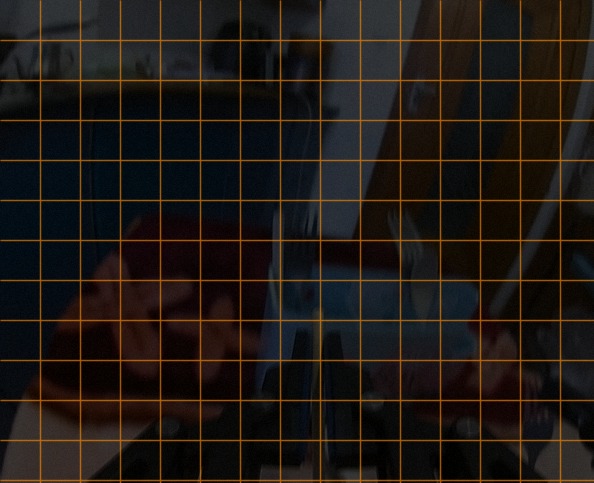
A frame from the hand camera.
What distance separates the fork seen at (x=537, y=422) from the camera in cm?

22.3 cm.

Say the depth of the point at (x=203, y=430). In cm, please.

6.9 cm.

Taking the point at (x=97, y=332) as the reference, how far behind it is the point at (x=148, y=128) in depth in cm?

36.5 cm.

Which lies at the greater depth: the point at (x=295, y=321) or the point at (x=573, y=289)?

The point at (x=573, y=289).

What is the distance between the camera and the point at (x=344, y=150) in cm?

152.9 cm.

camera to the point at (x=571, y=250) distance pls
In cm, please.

47.0 cm.

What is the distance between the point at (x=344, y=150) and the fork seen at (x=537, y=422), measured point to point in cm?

147.1 cm.

